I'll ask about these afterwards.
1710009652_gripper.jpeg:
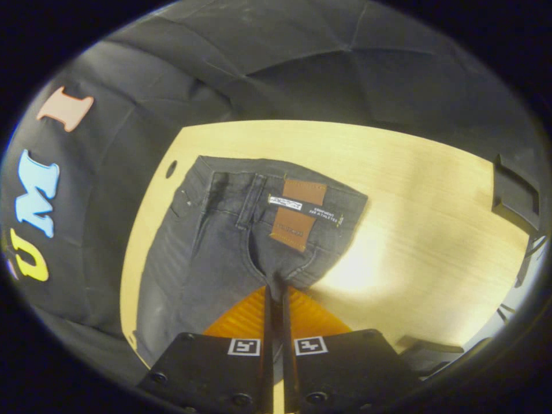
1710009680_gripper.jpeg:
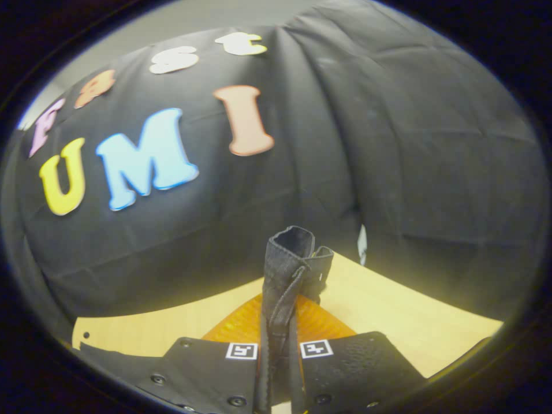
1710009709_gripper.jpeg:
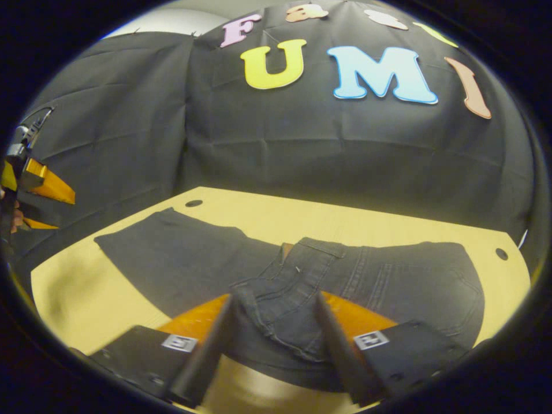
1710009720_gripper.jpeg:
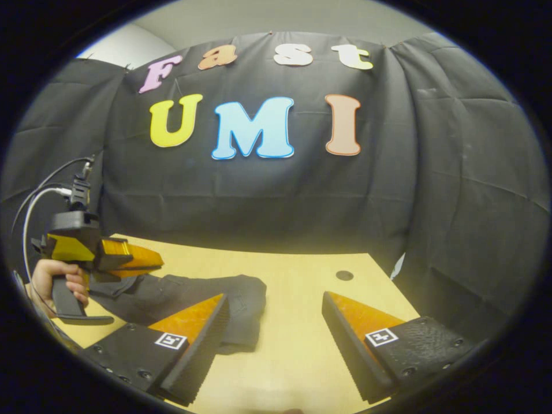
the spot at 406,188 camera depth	64.3 centimeters
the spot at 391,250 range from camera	73.1 centimeters
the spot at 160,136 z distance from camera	78.3 centimeters
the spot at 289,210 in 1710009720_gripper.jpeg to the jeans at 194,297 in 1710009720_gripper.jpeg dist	55.0 centimeters
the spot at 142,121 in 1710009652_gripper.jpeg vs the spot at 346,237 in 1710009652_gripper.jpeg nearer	The spot at 346,237 in 1710009652_gripper.jpeg
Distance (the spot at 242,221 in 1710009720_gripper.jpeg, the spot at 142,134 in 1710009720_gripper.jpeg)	82.8 centimeters
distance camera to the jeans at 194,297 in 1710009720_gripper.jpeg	30.8 centimeters
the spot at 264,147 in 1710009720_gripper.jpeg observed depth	73.0 centimeters
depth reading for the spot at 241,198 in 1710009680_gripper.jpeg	64.7 centimeters
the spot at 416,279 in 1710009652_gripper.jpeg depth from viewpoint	10.1 centimeters
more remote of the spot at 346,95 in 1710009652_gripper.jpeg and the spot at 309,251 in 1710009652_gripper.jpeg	The spot at 346,95 in 1710009652_gripper.jpeg
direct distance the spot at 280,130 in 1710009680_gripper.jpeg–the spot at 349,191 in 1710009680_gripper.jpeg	42.1 centimeters
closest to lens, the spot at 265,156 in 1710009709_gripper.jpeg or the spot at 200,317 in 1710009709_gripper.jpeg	The spot at 200,317 in 1710009709_gripper.jpeg
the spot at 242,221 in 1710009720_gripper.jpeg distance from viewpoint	80.9 centimeters
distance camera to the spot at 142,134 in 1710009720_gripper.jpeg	77.1 centimeters
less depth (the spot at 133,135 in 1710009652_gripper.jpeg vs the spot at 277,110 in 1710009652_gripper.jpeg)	The spot at 133,135 in 1710009652_gripper.jpeg
